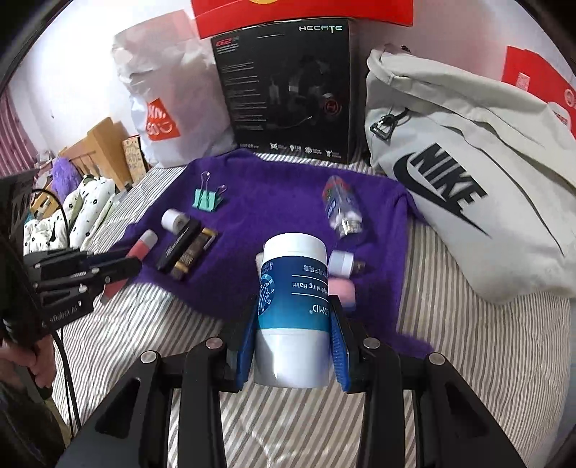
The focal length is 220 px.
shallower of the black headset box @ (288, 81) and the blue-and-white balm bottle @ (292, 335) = The blue-and-white balm bottle
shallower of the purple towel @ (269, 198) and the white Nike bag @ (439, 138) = The white Nike bag
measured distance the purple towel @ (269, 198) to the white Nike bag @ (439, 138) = 23 centimetres
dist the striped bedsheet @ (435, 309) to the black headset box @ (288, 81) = 34 centimetres
